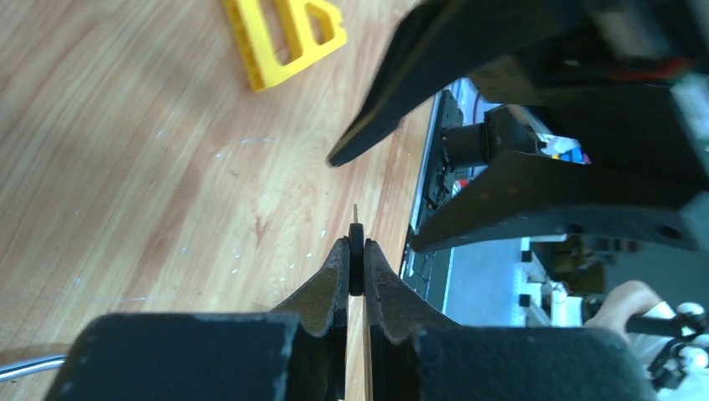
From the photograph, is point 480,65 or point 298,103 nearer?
point 480,65

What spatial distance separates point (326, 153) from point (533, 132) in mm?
260

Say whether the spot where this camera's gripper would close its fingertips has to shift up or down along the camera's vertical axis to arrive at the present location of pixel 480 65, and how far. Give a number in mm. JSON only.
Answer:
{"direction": "up", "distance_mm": 61}

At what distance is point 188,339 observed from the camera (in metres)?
0.033

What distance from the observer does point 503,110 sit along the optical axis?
1.552 ft

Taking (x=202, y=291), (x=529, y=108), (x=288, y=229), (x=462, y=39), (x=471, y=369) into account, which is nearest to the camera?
(x=471, y=369)

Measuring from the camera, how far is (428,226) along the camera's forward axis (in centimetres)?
19.5

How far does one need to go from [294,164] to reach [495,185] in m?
0.184

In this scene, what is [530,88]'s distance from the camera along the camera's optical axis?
14.0 cm

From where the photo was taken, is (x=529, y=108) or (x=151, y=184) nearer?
(x=529, y=108)

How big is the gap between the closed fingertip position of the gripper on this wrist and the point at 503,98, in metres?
0.094

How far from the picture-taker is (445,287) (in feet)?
1.715

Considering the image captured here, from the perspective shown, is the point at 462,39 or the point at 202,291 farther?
the point at 202,291

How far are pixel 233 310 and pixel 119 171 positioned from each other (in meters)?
0.117

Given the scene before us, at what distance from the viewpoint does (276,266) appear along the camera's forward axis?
28.9cm

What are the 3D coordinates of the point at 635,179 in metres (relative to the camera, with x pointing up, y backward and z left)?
(0.009, -0.127, -0.097)

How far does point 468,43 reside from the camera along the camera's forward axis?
109mm

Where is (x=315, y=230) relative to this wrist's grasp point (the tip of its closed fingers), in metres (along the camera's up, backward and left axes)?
(-0.006, -0.178, 0.039)

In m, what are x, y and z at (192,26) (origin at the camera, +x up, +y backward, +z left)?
(0.122, -0.246, 0.115)

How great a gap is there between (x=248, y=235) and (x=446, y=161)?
1.164 ft

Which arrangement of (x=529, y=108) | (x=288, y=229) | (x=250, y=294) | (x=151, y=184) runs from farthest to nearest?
(x=288, y=229), (x=250, y=294), (x=151, y=184), (x=529, y=108)

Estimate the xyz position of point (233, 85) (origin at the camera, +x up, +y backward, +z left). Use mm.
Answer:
(88, -269, 95)

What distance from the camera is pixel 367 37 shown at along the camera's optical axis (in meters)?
0.418

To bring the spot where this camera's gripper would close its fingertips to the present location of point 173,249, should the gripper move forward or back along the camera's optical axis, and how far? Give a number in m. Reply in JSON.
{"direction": "forward", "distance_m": 0.076}

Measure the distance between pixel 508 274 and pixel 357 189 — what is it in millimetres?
542

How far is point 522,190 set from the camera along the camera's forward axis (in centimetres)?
16.2

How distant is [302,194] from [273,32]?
139 millimetres
